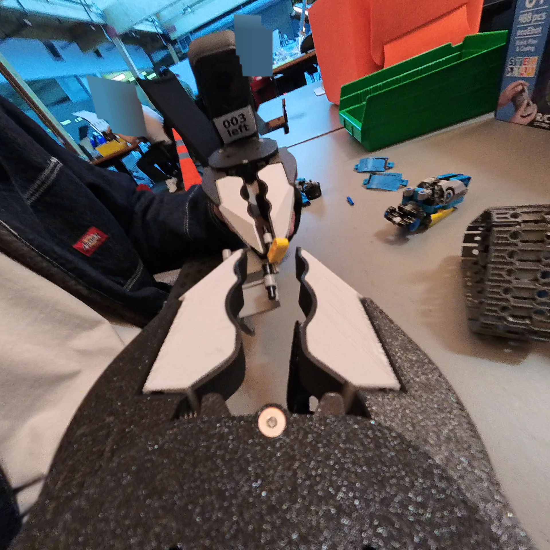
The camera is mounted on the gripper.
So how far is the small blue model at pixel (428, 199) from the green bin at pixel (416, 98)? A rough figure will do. About 30 centimetres
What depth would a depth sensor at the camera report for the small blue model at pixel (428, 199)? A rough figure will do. About 26 centimetres
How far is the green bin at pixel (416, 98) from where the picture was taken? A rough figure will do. About 42 centimetres
